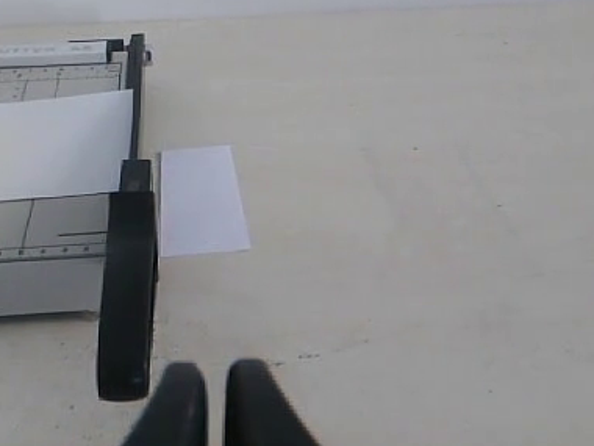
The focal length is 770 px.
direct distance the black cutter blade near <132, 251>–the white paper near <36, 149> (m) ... 0.152
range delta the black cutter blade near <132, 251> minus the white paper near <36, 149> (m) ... -0.119
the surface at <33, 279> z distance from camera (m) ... 0.342
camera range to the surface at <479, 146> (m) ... 0.497
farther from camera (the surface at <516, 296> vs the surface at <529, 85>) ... surface at <529, 85>
